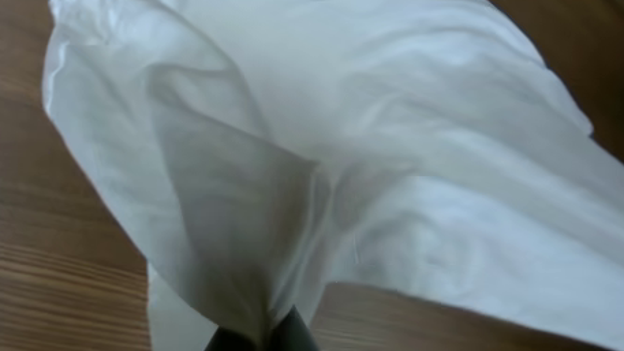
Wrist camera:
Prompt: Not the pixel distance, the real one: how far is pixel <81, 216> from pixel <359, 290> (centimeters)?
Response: 32.2

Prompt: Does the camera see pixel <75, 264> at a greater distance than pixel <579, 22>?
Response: Nope

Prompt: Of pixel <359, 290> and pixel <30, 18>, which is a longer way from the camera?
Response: pixel <359, 290>

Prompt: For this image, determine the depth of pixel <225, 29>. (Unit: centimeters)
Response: 37.2

